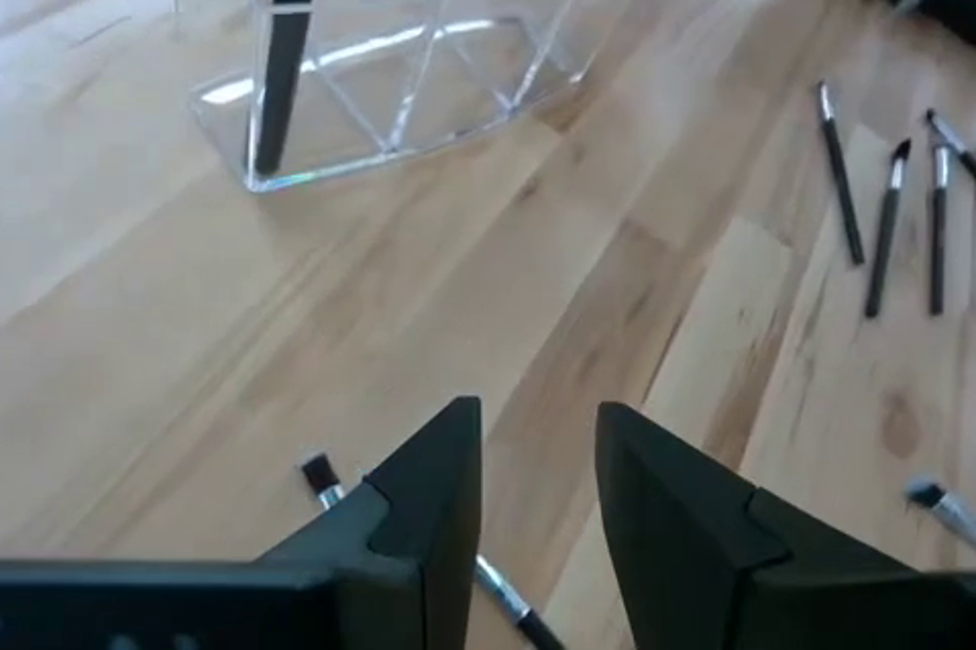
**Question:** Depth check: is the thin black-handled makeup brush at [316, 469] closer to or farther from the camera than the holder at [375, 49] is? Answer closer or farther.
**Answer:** closer

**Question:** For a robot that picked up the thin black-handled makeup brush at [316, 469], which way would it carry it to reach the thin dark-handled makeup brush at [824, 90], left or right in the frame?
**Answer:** right

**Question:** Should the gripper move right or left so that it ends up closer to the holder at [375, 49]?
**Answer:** left

